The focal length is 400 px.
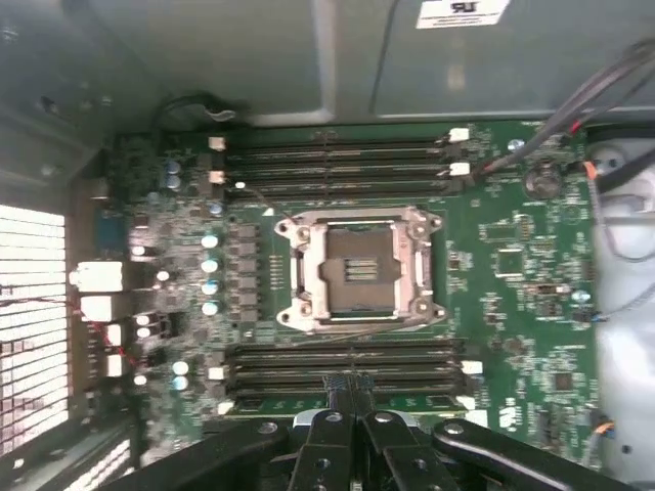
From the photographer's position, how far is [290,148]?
25.1 centimetres

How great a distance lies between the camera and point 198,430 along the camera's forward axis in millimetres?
252

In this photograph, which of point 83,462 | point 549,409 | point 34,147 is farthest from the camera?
point 549,409

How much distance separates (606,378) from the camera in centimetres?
24.8

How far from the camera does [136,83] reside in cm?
19.7

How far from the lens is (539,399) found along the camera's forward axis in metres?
0.25

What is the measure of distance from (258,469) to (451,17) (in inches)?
6.32

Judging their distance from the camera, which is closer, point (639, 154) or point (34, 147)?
point (34, 147)

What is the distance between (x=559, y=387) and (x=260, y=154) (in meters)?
0.23

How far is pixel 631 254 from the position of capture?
0.25m

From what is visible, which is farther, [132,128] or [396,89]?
[132,128]

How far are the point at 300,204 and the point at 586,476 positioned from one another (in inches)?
7.97

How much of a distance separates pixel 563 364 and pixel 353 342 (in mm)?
130

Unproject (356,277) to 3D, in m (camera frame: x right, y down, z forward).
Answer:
(0.019, 0.017, 0.248)

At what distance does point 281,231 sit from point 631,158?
0.23 meters

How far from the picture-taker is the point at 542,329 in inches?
9.71

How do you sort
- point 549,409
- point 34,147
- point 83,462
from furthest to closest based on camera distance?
point 549,409 > point 83,462 > point 34,147

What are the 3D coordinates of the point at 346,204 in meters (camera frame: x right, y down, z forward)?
(0.013, -0.029, 0.253)

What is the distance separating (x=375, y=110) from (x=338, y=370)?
158 millimetres

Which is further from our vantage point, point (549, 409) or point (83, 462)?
point (549, 409)

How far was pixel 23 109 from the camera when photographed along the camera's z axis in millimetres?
161

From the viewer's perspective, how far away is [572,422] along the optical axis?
0.802 ft

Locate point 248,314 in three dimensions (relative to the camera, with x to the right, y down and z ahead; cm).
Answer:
(-4.8, 3.9, 24.7)
